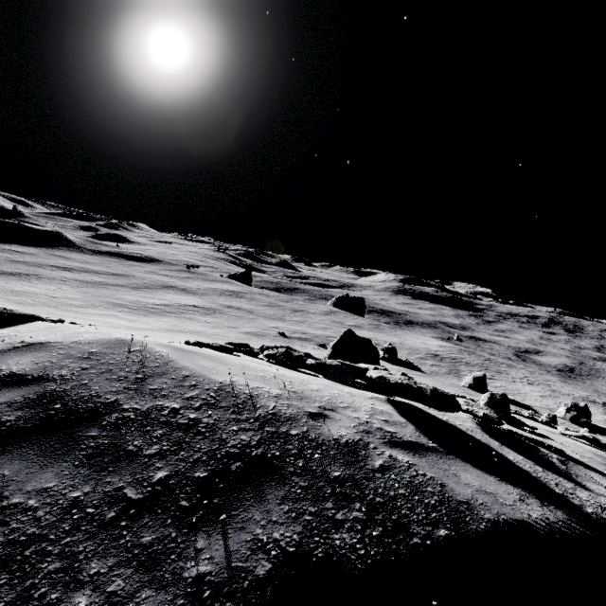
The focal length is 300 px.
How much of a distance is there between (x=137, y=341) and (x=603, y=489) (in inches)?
311

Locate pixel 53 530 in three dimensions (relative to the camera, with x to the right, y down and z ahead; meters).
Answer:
(-1.92, 1.76, 2.34)

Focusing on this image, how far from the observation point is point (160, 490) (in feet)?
9.14

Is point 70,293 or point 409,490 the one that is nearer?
point 409,490

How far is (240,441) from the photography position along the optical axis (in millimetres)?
3494

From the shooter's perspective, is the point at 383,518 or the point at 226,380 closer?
the point at 383,518

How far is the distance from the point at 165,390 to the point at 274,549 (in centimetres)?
249

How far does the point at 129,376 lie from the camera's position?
14.2 feet

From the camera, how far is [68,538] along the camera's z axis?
2.30 meters

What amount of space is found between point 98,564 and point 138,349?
3312mm

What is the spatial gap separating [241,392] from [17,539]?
2512 millimetres

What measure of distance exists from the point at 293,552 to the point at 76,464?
218cm

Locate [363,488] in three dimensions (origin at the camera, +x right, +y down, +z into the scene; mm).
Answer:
(628, 1933, 3164)

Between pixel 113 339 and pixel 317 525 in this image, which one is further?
pixel 113 339

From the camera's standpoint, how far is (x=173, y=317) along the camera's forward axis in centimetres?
4309

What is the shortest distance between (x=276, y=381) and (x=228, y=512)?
8.89 feet

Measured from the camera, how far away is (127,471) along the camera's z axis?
2.91 m

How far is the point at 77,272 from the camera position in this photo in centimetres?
6819

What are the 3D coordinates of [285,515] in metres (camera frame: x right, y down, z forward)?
(-0.16, 1.93, 2.75)

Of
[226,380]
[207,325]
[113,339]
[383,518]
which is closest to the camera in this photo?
[383,518]

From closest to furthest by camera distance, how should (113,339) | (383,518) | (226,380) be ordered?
(383,518), (226,380), (113,339)

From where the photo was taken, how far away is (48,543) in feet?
7.39

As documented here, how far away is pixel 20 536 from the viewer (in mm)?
2264
